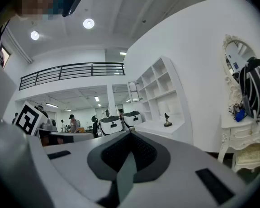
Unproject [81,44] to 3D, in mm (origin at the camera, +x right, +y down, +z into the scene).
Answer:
(-2800, -3315, 2557)

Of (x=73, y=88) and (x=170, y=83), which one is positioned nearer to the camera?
(x=170, y=83)

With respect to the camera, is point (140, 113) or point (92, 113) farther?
point (92, 113)

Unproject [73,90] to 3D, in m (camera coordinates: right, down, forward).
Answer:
(-2.617, -0.578, 2.599)

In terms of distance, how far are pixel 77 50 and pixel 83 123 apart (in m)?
5.574

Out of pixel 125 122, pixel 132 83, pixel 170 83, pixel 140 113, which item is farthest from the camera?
pixel 140 113

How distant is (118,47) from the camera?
346.3cm

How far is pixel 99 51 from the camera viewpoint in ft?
10.816

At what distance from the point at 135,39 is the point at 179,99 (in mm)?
4917

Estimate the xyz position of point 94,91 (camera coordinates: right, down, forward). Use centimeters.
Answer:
(-200.8, -67.9, 354.4)

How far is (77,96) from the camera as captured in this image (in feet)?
11.274

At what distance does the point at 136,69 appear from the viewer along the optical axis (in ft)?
7.303

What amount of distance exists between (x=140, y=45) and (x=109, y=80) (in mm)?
1854

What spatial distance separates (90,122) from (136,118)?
16.844 feet

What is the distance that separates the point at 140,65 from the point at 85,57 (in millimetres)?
3246

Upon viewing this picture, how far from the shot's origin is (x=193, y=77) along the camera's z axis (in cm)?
78.3

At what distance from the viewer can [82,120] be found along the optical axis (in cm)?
527.0

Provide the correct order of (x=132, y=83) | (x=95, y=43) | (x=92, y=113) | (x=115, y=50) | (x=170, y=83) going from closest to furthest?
(x=170, y=83)
(x=132, y=83)
(x=95, y=43)
(x=115, y=50)
(x=92, y=113)

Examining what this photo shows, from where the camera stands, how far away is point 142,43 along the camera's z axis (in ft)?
5.277

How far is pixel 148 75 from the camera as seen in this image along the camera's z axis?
1578 millimetres

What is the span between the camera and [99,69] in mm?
2878

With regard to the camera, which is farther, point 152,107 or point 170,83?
point 152,107

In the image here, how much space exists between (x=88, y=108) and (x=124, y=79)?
461.0 cm
